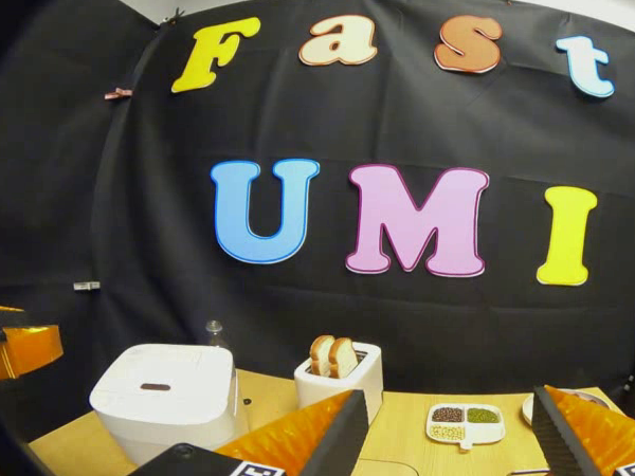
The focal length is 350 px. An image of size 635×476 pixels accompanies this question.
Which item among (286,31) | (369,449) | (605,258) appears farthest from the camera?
(286,31)

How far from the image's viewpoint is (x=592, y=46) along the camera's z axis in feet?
2.353

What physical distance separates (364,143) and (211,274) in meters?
0.580

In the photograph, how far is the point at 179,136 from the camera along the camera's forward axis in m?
0.932

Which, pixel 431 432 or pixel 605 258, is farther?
pixel 605 258

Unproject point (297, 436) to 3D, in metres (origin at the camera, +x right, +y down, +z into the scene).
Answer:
(-0.015, 0.080, 0.106)

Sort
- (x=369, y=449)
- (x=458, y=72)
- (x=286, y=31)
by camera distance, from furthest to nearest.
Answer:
1. (x=286, y=31)
2. (x=458, y=72)
3. (x=369, y=449)

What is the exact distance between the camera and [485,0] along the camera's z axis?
80.9cm

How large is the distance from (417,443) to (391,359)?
32.7cm

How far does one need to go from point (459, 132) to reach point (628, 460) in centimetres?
89.1

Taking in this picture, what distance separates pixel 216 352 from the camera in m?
0.585

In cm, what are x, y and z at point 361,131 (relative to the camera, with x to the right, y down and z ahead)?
(9.9, -31.2, 84.7)

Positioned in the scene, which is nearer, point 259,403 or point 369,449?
point 369,449

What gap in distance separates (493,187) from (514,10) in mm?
798

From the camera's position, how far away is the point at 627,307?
64.8 cm

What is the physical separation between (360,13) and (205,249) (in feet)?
3.020

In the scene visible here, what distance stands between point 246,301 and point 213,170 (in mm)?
414

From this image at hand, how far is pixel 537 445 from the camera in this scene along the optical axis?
411 mm

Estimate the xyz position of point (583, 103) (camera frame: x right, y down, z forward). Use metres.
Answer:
(0.750, -0.490, 0.714)

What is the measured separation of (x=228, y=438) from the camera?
1.262 feet

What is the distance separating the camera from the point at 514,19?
30.78 inches

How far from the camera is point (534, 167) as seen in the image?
2.431ft
